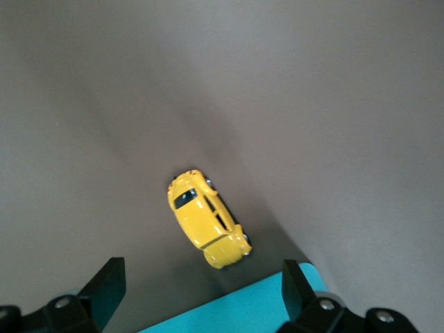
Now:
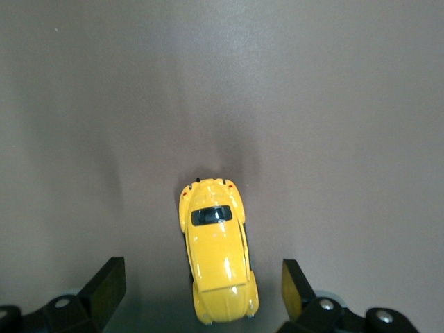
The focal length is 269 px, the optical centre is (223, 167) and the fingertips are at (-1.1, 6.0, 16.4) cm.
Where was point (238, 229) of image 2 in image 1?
[205, 200]
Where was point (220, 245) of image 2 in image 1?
[201, 214]
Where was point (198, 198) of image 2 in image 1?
[176, 189]
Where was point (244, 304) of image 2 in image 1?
[235, 248]
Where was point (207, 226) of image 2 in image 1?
[185, 205]
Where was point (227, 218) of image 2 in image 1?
[196, 196]
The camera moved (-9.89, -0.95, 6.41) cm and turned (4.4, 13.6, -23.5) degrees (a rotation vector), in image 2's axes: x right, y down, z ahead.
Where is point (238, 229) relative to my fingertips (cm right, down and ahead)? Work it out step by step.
Same point in image 1: (205, 200)
Lens distortion: small
Without the rotation = (205, 200) rotated by (-4.4, -13.6, 23.5) degrees = (123, 199)
Parallax in x = 123 - 238 = -115 px
Pixels from centre = 123 - 223 = -100 px
Depth = (focal length * move right - pixels from centre * move ahead) / parallax = (269 * (-9.89) - (-100) * 6.41) / (-115) = (-2660.41 - (-641)) / (-115) = -2019.41 / (-115) = 17.6 cm
Right of the camera = (x - centre x) * depth / focal length = (238 - 223) * 17.6 / 269 = 1.0 cm
Down from the camera = (y - centre y) * depth / focal length = (229 - 167) * 17.6 / 269 = 4.1 cm
From the fingertips = (right, down, depth) - fingertips = (1.0, 4.1, 17.6) - (-1.1, 6.0, 16.4) = (2.1, -1.9, 1.2) cm
Between the fingers? maybe
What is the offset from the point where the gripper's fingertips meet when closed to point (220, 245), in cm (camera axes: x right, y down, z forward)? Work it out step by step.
Same point in image 1: (201, 214)
Lens distortion: small
Without the rotation = (201, 214) rotated by (-4.4, -13.6, 23.5) degrees = (112, 211)
Parallax in x = 112 - 220 = -108 px
Pixels from centre = 112 - 223 = -111 px
Depth = (focal length * move right - pixels from centre * move ahead) / parallax = (269 * (-9.89) - (-111) * 6.41) / (-108) = (-2660.41 - (-711.51)) / (-108) = -1948.9 / (-108) = 18.0 cm
Right of the camera = (x - centre x) * depth / focal length = (220 - 223) * 18.0 / 269 = -0.2 cm
Down from the camera = (y - centre y) * depth / focal length = (245 - 167) * 18.0 / 269 = 5.2 cm
From the fingertips = (right, down, depth) - fingertips = (-0.2, 5.2, 18.0) - (-1.1, 6.0, 16.4) = (0.9, -0.8, 1.6) cm
Between the fingers? no
